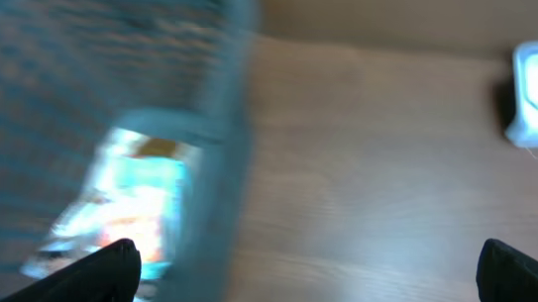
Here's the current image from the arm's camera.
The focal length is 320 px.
In the photo, the colourful packet at pixel [134, 207] is found to the left of the gripper.
Projected onto the approach axis, the distance from the fingertips to the colourful packet at pixel [134, 207] comes to 11.0 inches.
